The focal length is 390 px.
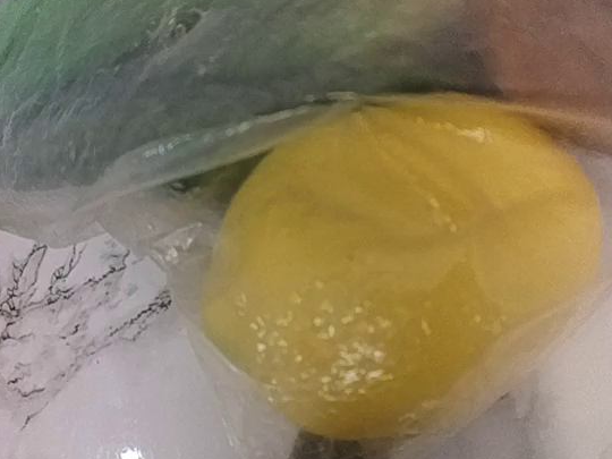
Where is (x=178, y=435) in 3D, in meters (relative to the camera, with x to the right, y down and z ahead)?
(-0.041, 0.065, 0.107)

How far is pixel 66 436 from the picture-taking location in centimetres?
11.6

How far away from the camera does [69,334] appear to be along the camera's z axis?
0.436ft

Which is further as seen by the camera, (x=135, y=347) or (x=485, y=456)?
(x=135, y=347)

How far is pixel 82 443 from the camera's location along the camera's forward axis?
0.371 ft

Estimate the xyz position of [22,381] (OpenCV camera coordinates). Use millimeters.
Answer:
(-125, 65, 130)

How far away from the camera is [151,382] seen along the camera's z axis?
116 mm

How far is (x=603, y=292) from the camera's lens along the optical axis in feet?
0.301

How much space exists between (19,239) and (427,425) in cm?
19.9

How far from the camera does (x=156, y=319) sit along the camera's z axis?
0.411ft

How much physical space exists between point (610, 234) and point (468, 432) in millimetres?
75

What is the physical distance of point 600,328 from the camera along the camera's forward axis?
88mm

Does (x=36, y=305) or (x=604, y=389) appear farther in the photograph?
(x=36, y=305)

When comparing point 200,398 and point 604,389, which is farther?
point 200,398

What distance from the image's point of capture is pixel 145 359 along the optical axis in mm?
120

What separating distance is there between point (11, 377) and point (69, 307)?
50mm

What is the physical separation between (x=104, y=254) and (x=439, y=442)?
0.448 feet
